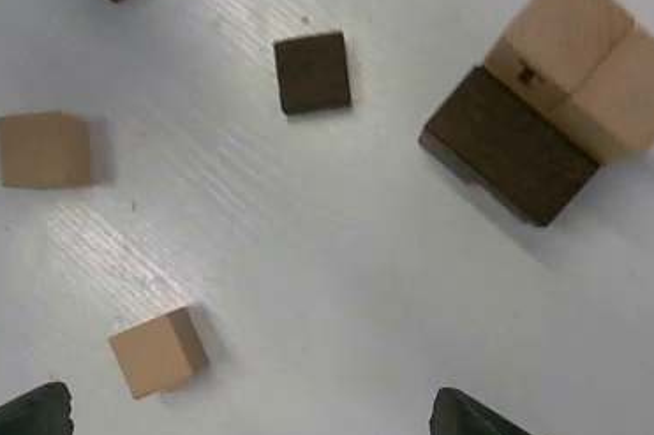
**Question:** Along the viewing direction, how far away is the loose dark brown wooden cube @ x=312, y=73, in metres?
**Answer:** Maybe 0.290 m.

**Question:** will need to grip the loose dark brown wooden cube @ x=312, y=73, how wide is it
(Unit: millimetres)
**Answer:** About 30 mm, judging by the image.

